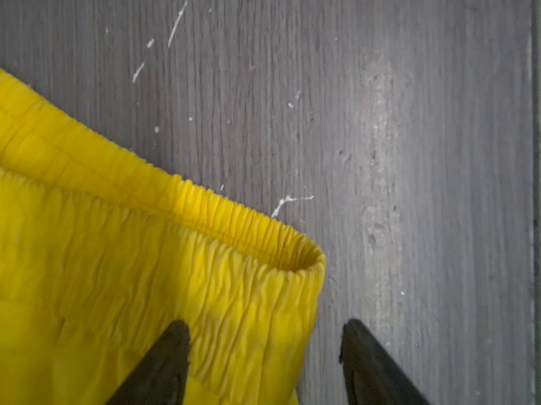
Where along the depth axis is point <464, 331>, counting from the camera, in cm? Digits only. 13.4
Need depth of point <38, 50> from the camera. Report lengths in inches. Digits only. 4.7
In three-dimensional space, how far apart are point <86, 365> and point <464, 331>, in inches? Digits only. 6.2
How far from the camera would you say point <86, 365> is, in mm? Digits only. 109
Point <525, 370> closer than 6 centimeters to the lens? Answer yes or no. No
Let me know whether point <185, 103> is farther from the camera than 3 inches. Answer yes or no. Yes
